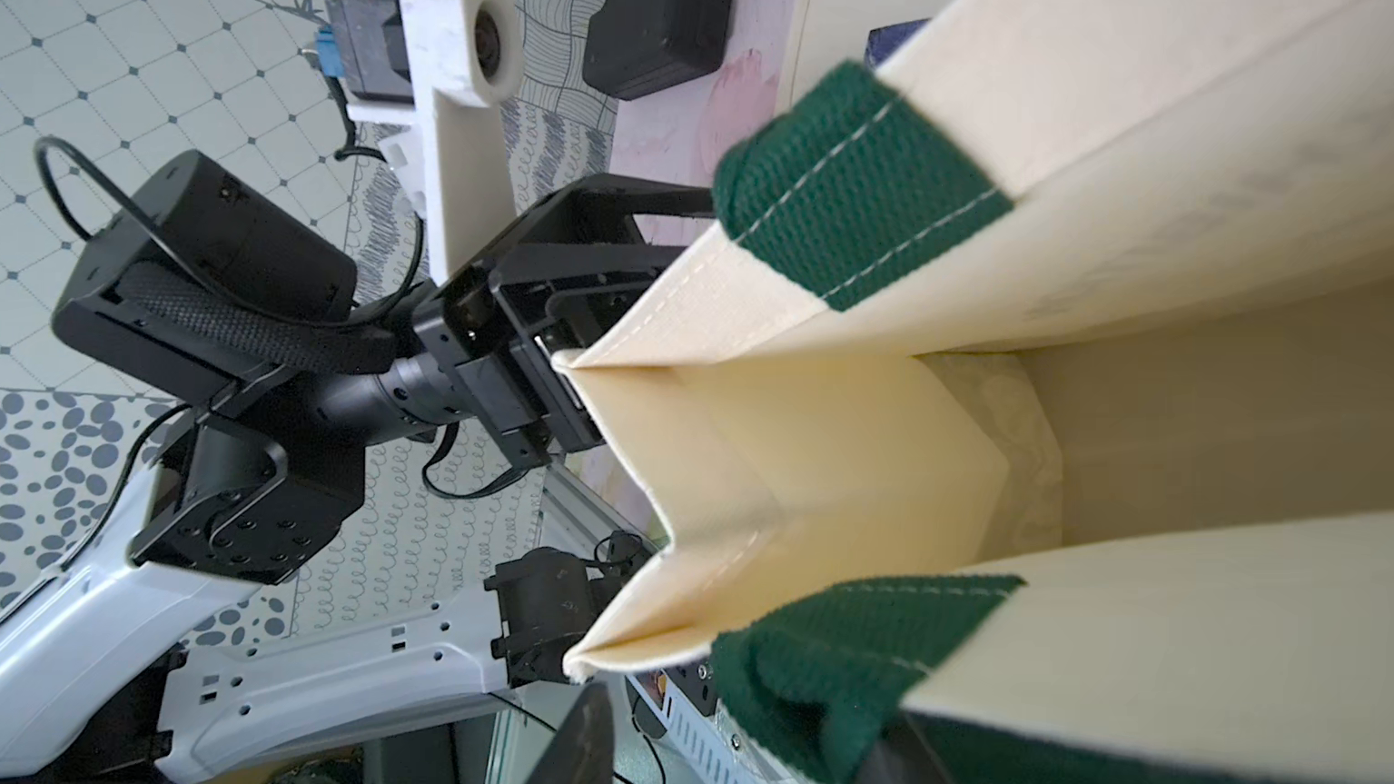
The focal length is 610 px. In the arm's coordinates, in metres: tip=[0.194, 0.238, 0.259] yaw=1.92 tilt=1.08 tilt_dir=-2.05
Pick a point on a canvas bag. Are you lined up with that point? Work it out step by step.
Canvas bag: at (1181, 68)
Where the gripper would land if it went straight down: (1216, 604)
Offset right in the image: about 0.069 m, ignoring height (the point only appears left of the landing spot because of the viewpoint)
Offset up in the image: about 0.069 m
Image right, in the arm's axes = (cos(yaw), sin(yaw)) = (cos(1.92), sin(1.92)) = (-0.342, 0.940)
Image up, in the arm's axes = (-sin(yaw), cos(yaw)) = (-0.940, -0.342)
Move = offset right * image right + offset up * image up = 0.069 * (-0.342, 0.940) + 0.069 * (-0.940, -0.342) = (-0.088, 0.041) m
Goal = tip + move = (0.194, 0.238) + (-0.088, 0.041) = (0.106, 0.279) m
Distance to move = sqrt((-0.088)^2 + 0.041^2) = 0.097 m
Lined up (within 0.02 m)? 0.097 >= 0.02, so no
